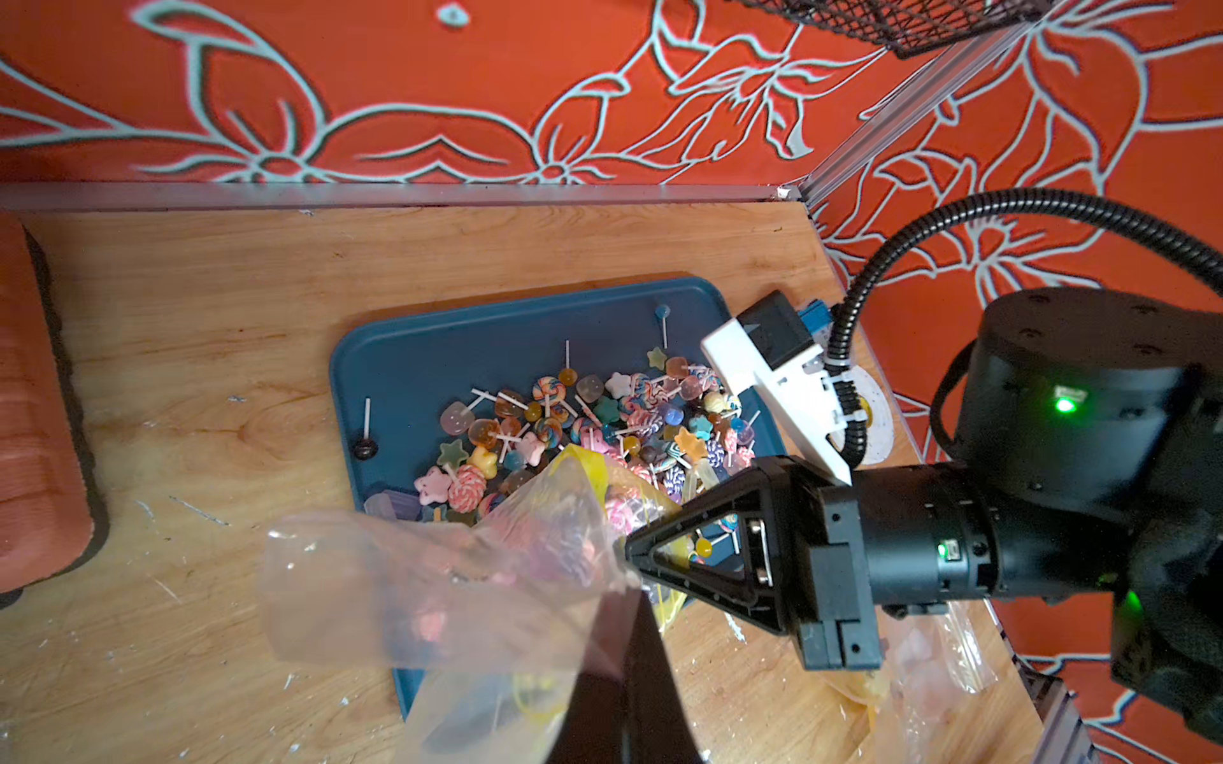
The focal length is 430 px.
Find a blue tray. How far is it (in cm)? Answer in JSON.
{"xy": [414, 361], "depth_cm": 32.7}
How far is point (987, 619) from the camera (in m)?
0.53
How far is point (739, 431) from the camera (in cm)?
43.6
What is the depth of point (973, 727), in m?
0.46
